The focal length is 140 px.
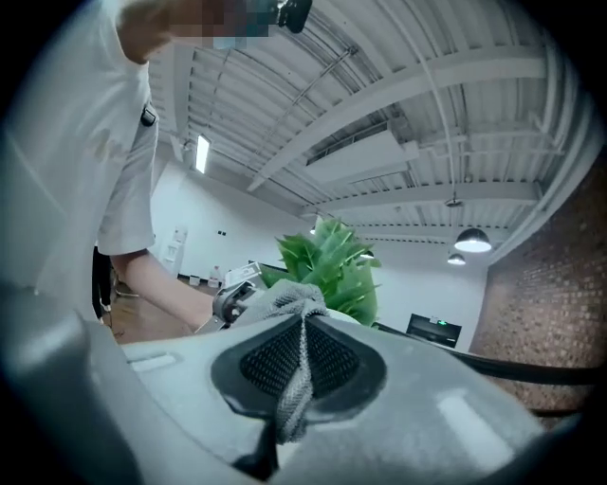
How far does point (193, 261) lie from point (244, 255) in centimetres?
136.6

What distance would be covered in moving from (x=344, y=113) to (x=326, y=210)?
2823 millimetres

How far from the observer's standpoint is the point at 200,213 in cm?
314.8

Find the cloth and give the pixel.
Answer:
(285, 301)

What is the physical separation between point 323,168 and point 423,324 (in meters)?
6.36

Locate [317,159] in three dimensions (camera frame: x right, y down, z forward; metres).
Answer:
(0.192, -1.299, 1.992)

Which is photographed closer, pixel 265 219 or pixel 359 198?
pixel 359 198

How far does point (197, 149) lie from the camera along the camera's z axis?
1.64 m

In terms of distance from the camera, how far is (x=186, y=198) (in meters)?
2.88

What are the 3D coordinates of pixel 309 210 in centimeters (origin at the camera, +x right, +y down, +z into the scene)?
(16.0, -108.8, 450.0)

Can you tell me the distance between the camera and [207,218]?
325.7cm

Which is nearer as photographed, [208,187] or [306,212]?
[208,187]

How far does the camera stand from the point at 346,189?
10.240 ft

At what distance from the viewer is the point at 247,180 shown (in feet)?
12.06

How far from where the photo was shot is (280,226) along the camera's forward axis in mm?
4527

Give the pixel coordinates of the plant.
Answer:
[332, 261]

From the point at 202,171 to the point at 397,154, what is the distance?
3.27 metres

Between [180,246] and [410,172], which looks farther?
[180,246]

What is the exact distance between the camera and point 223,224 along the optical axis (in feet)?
11.57
